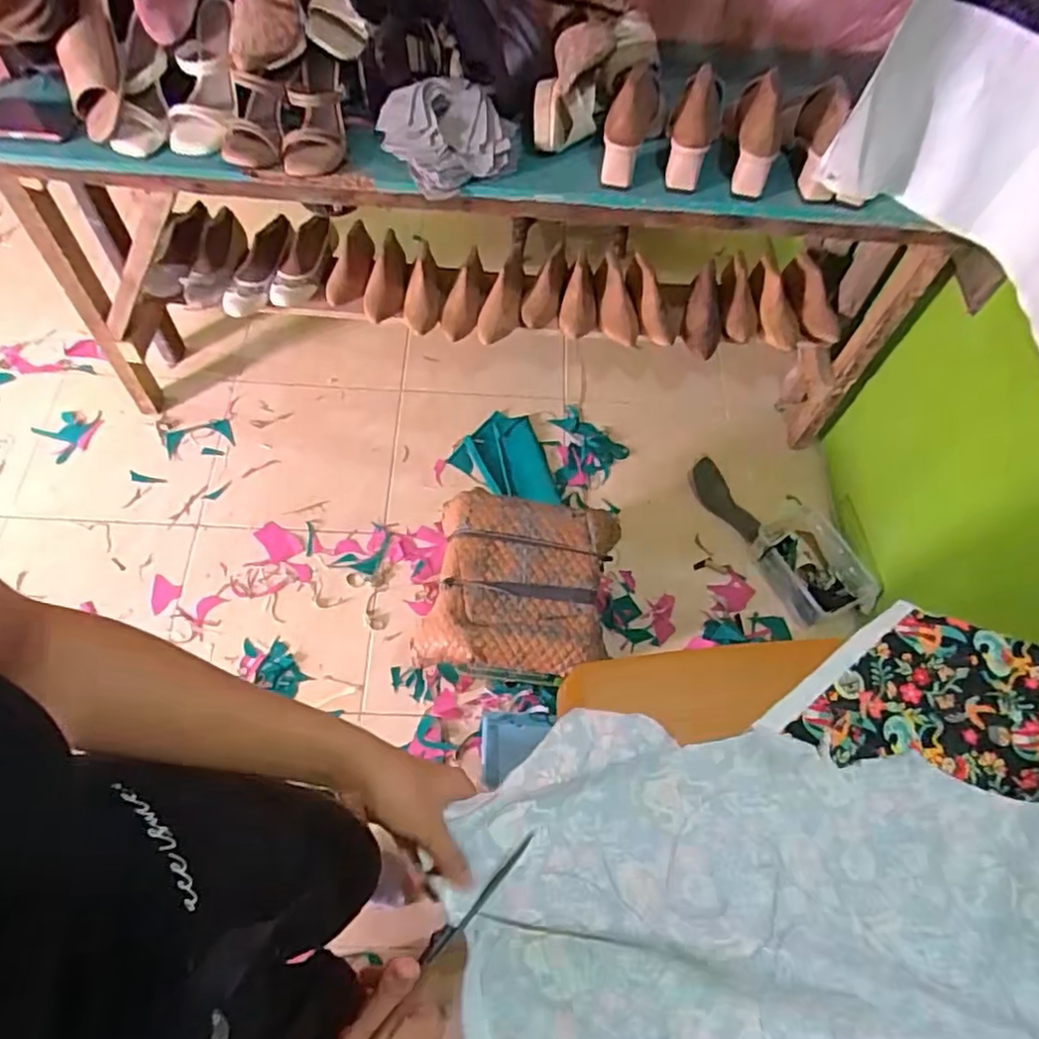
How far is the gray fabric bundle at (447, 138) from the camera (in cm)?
97.3
